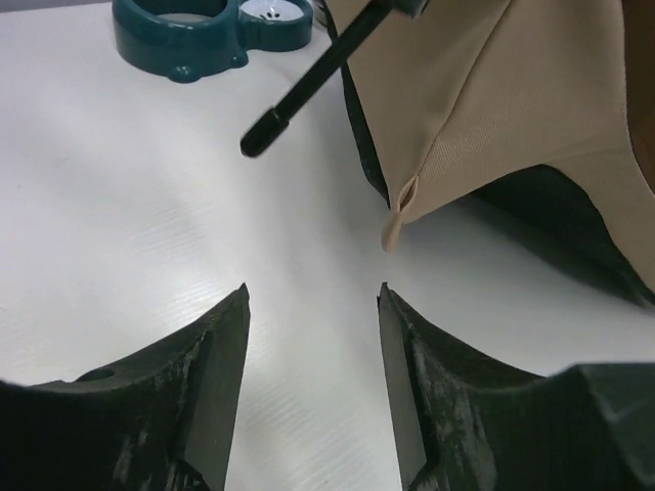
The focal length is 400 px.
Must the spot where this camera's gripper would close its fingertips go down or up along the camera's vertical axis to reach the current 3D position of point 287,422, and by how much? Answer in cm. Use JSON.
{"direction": "down", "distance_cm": 10.1}

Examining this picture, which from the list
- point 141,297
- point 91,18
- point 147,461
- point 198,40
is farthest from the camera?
point 91,18

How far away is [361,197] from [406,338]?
1.048 feet

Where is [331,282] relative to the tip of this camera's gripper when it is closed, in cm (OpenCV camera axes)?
(0.7, 1.0, 19.6)

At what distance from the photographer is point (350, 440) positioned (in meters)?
0.28

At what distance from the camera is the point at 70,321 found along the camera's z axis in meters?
0.29

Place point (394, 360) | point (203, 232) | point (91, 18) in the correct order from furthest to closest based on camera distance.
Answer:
point (91, 18)
point (203, 232)
point (394, 360)

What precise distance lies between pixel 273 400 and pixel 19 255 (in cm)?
23.5

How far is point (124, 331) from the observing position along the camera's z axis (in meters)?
0.29

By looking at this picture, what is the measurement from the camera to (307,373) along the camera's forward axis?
0.976ft

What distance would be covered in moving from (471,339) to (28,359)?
1.088 feet

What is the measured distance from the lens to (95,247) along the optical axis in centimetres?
33.2

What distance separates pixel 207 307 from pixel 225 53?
340mm

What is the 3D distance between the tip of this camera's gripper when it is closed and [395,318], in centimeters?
4.1

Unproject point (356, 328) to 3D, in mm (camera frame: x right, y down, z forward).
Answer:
(21, 65, 325)

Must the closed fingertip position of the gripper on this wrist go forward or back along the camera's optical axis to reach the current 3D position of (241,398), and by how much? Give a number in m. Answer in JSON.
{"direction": "forward", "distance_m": 0.131}

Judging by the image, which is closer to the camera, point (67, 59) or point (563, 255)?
point (563, 255)

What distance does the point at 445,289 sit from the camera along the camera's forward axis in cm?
35.9

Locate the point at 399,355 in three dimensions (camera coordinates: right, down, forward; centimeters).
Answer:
(1.9, 2.9, 10.8)

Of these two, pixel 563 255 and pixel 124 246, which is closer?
pixel 124 246

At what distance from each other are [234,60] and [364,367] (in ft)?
1.35

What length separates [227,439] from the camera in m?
0.12

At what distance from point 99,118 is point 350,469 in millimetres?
414

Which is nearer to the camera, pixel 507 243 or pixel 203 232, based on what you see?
pixel 203 232

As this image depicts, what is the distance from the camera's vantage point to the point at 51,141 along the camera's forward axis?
0.39 metres

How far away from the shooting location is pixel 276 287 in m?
0.34

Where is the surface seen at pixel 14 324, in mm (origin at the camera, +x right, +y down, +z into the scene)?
(-227, 56, 286)
